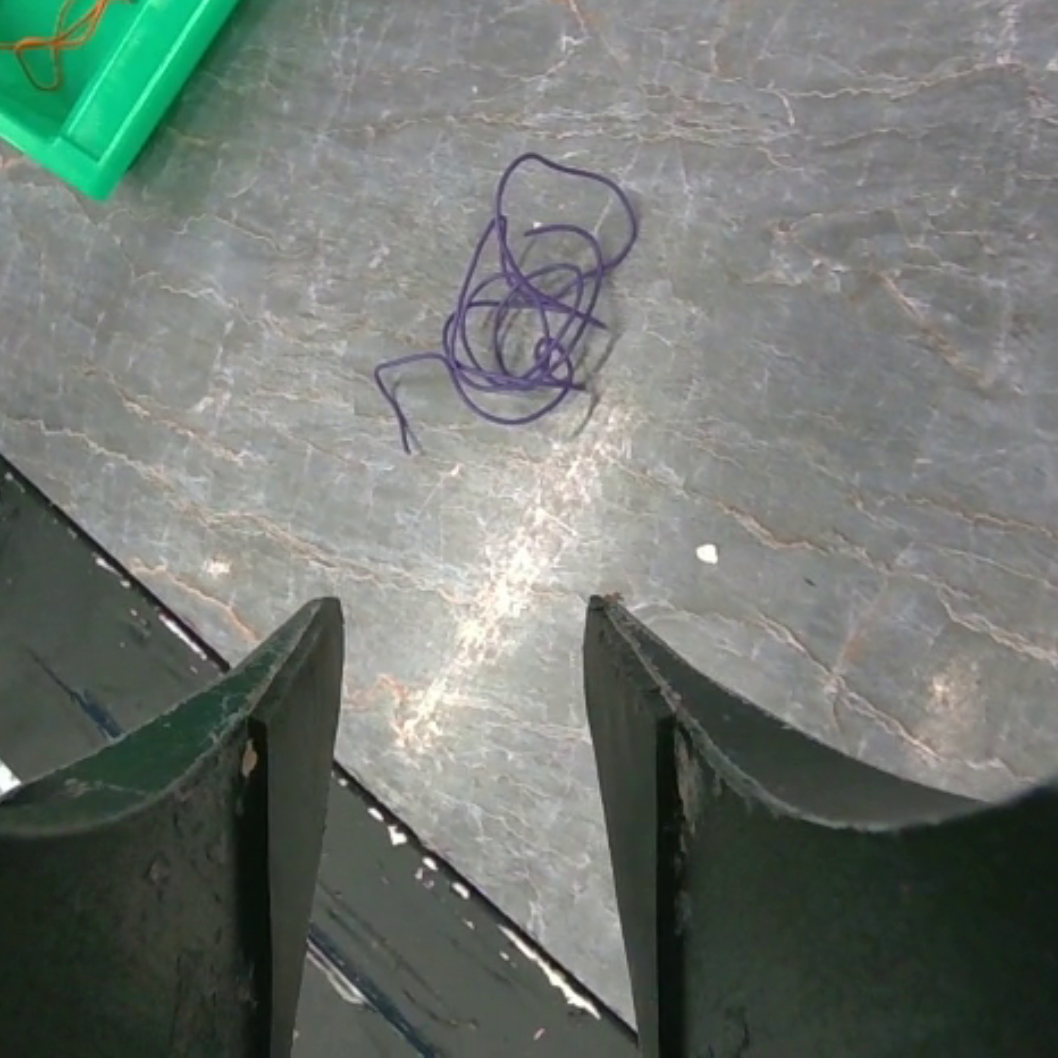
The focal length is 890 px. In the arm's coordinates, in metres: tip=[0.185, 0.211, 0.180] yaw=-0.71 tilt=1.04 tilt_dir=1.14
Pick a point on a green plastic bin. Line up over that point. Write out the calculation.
Green plastic bin: pixel (85, 128)
Spot straight below the gripper: (672, 607)
Gap right in the picture ~ -0.230 m
Gap up in the picture ~ 0.202 m
Picture right, in the arm's axes = (cos(yaw), sin(yaw)) = (cos(-0.71), sin(-0.71)) = (0.758, -0.652)
Picture up, in the arm's axes = (-sin(yaw), cos(yaw)) = (0.652, 0.758)
Move = gap right * picture right + gap up * picture up = -0.230 * (0.758, -0.652) + 0.202 * (0.652, 0.758) = (-0.043, 0.303) m
Target = tip + move = (0.185, 0.211) + (-0.043, 0.303) = (0.142, 0.514) m
Distance to move = sqrt((-0.043)**2 + 0.303**2) = 0.306 m
Lined up before moving (within 0.02 m)? 0.306 >= 0.02, so no
